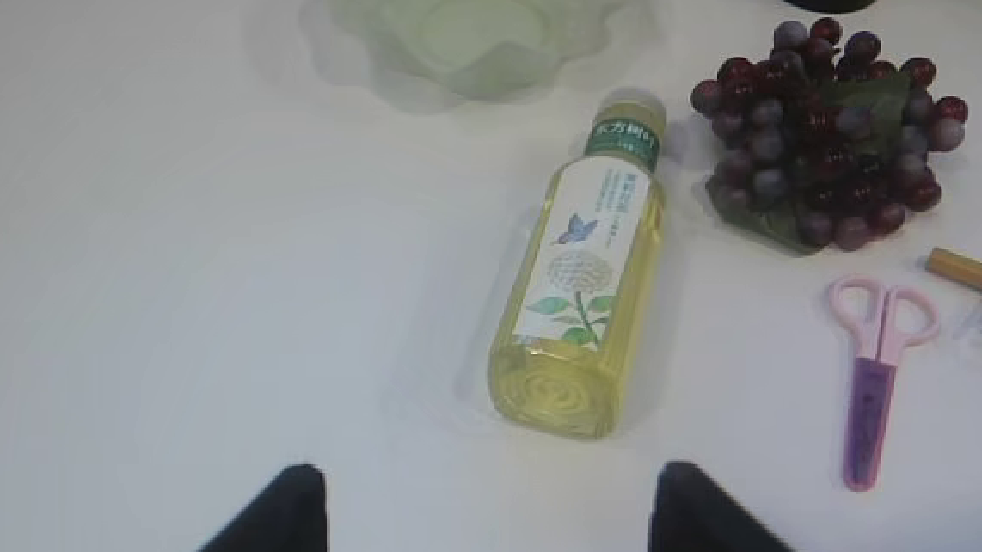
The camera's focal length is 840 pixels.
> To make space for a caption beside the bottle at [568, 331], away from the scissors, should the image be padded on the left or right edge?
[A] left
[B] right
A
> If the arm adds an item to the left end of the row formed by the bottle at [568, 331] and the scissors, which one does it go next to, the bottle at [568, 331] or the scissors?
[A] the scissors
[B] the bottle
B
